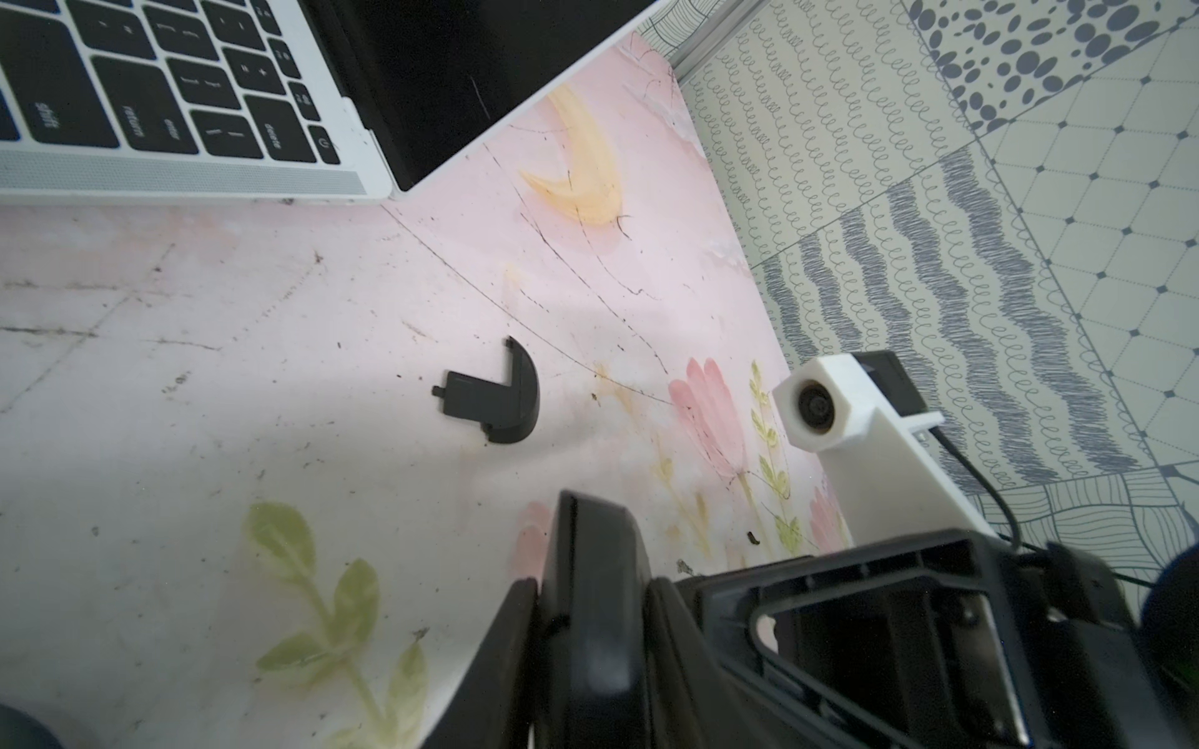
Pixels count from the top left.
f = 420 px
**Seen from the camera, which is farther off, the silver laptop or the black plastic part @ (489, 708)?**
silver laptop

